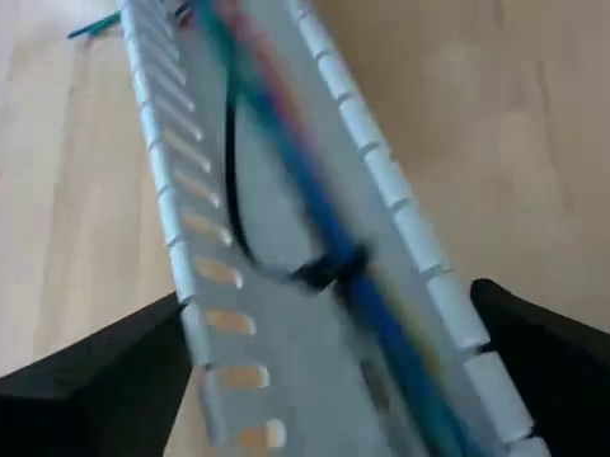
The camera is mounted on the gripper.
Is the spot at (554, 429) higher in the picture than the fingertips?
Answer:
No.
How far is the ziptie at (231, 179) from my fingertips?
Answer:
62 millimeters.
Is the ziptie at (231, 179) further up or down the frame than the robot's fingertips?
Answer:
Up.
